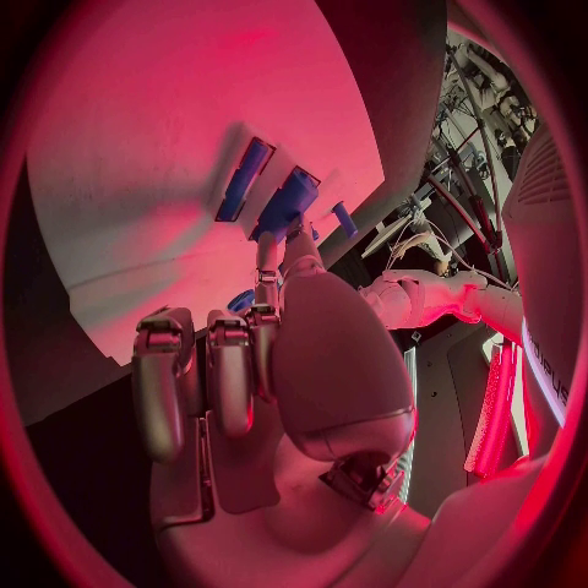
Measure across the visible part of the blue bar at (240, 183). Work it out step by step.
Physical span ≈ 5.5 cm
Edge pixels: (223, 221), (260, 141)
Span in pixels = √((260 - 223)² + (221 - 141)²) = 88 px
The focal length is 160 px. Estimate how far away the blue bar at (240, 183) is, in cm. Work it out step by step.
Distance = focal length × physical span / span in pixels = 160 × 5.5 / 88 = 10.0 cm
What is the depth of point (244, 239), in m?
0.171
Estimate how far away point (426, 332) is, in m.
2.246
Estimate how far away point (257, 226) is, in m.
0.127
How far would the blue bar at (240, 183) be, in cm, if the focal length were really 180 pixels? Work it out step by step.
Distance = focal length × physical span / span in pixels = 180 × 5.5 / 88 = 11.2 cm
